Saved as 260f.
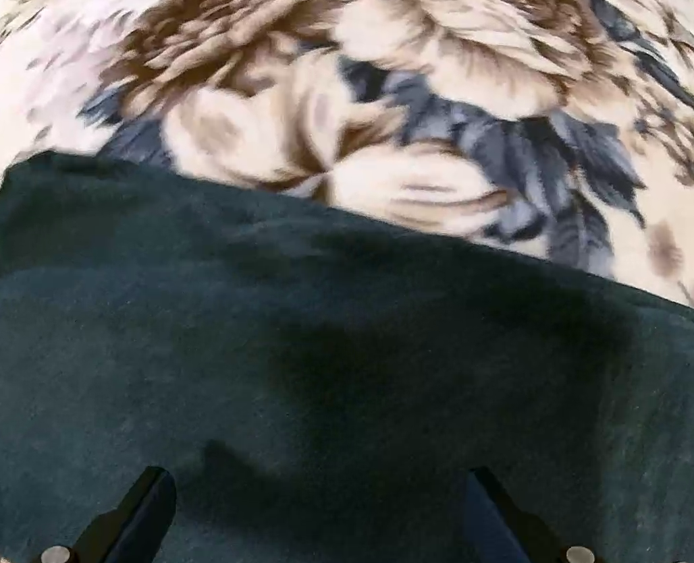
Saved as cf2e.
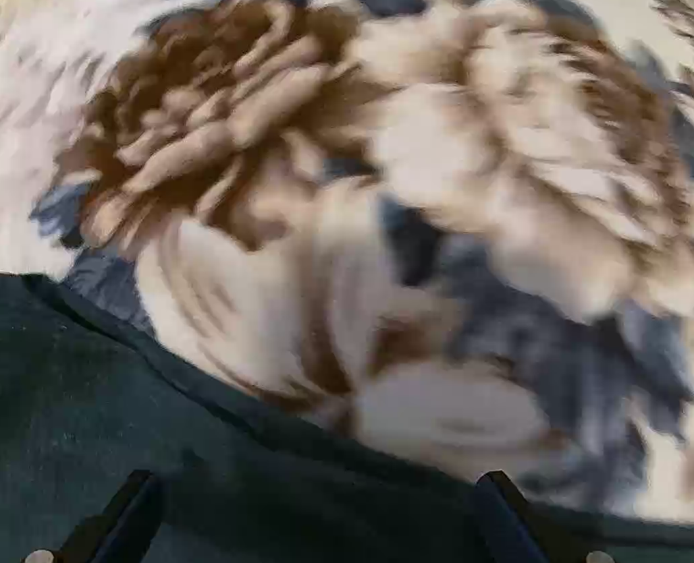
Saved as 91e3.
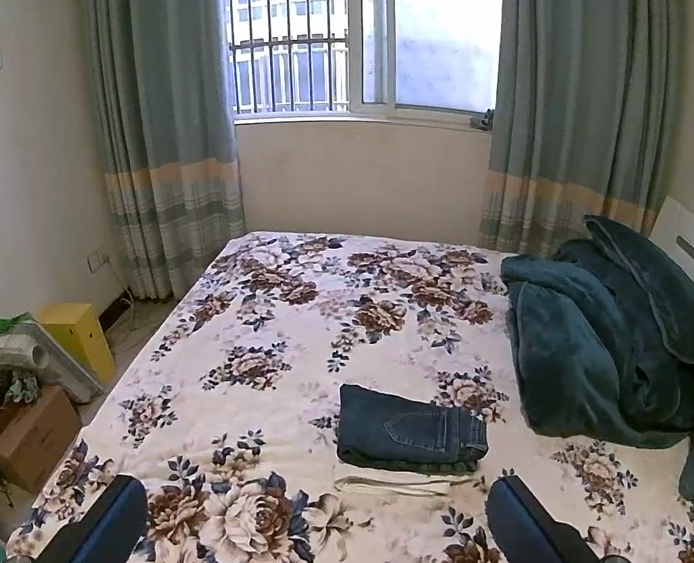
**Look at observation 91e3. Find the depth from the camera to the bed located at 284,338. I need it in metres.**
1.107

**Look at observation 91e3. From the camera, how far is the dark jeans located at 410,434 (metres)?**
0.736

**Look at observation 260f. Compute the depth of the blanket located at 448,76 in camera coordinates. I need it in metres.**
0.180

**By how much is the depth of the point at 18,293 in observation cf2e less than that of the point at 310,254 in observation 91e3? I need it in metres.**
1.423

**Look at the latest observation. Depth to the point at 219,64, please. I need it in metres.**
1.534

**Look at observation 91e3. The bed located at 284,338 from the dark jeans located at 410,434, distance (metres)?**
0.494

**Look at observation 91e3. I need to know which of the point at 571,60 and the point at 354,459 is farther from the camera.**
point at 571,60

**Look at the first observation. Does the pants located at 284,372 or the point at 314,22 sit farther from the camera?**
point at 314,22

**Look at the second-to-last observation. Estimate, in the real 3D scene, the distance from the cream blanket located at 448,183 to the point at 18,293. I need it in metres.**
0.176

